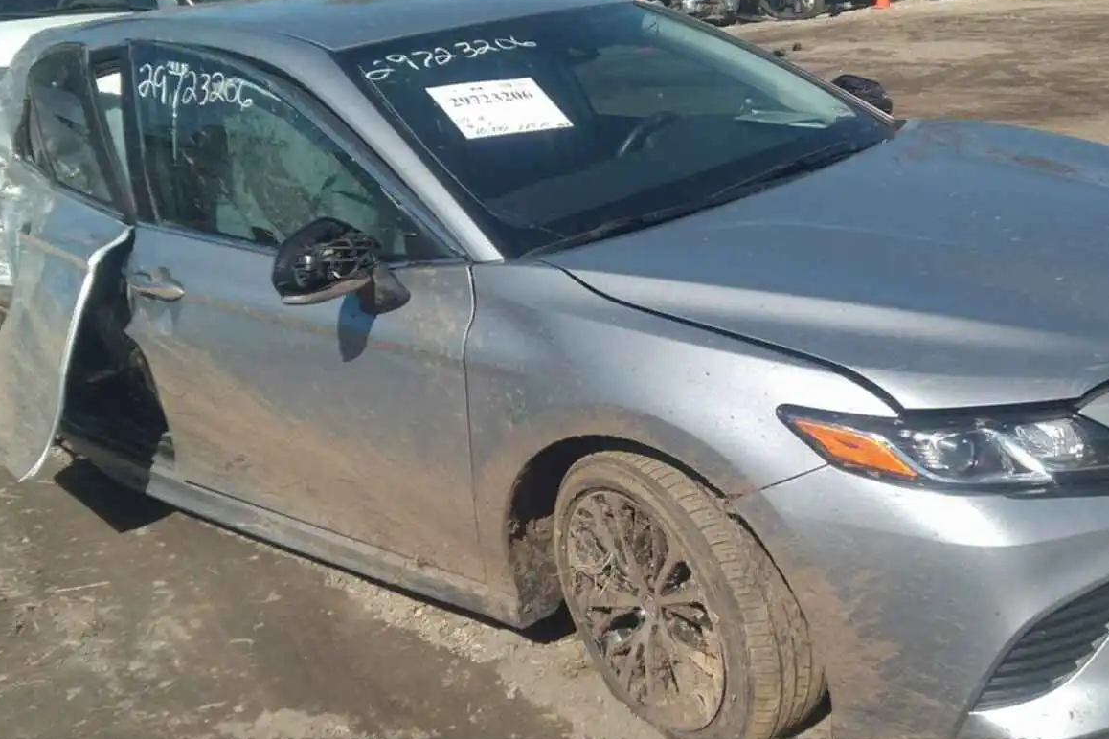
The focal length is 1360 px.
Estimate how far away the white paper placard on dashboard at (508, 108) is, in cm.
344.1
